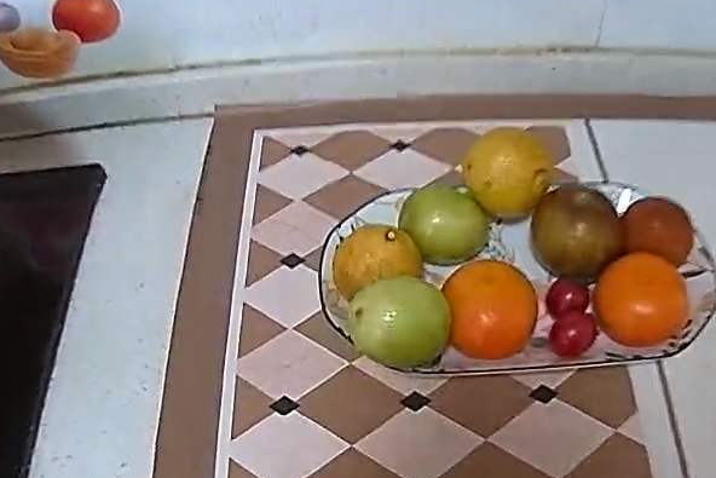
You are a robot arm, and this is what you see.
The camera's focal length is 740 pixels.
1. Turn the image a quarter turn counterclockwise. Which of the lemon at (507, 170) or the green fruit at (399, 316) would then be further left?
the lemon
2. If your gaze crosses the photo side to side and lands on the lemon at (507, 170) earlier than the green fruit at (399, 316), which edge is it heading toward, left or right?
left
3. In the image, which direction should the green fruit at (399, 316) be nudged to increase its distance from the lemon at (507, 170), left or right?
left
